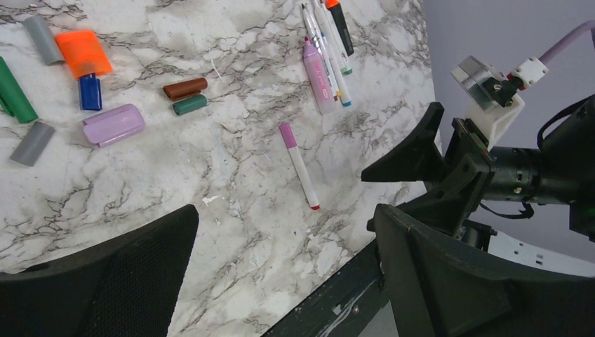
Which of the orange cap at (x=79, y=45) or the green cap at (x=193, y=103) would a wiper moving downward from the image's top border reach sooner? the orange cap
To correct an aim that landed on the green cap at (x=193, y=103) when the blue cap at (x=90, y=86) was the target, which way in the image should it move, left or right? left
When the blue cap at (x=90, y=86) is dragged toward the photo's centre, which side of it trails, left or right? left
If you listed the objects in the order a Hebrew reader scans a line, which comes last, the green cap at (x=193, y=103) or the orange cap at (x=79, y=45)? the orange cap
